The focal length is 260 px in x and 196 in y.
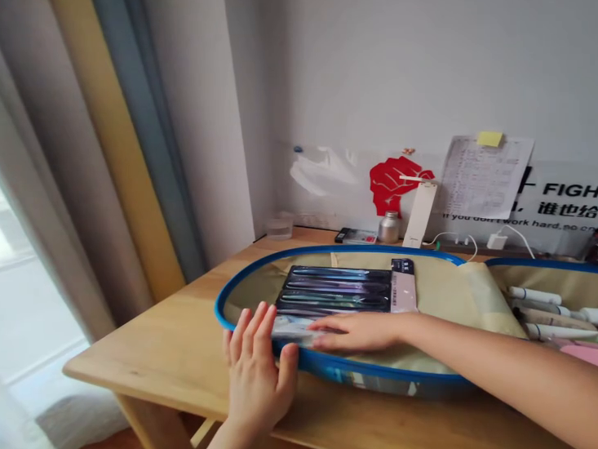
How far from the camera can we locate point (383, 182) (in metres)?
0.742

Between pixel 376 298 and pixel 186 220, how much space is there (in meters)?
0.619

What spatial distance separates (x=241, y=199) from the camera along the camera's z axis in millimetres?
784

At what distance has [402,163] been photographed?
2.258ft

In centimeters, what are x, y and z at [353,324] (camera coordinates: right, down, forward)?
(7.7, 17.7, 35.9)

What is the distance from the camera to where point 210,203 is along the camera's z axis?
2.686 feet

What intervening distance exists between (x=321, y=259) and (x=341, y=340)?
0.897 ft

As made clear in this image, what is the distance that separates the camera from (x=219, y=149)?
27.96 inches

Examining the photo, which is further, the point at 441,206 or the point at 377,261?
the point at 441,206

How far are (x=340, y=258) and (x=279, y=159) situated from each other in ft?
1.704

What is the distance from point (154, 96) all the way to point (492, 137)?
0.820 metres

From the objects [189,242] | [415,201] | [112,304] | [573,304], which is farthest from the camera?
[189,242]

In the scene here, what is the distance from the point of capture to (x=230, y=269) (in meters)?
0.701

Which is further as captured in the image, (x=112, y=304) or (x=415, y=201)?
(x=112, y=304)

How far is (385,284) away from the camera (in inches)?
19.43

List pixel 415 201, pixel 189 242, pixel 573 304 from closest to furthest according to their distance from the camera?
pixel 573 304 → pixel 415 201 → pixel 189 242

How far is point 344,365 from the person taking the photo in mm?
314

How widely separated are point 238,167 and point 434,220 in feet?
2.024

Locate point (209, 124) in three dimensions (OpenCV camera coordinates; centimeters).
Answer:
(-21.4, -33.2, 68.1)

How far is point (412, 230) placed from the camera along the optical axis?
72.6cm

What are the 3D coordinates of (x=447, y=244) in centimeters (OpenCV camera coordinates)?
(45.8, 8.5, 72.8)

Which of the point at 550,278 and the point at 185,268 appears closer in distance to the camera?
the point at 550,278

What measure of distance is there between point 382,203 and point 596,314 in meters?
0.579
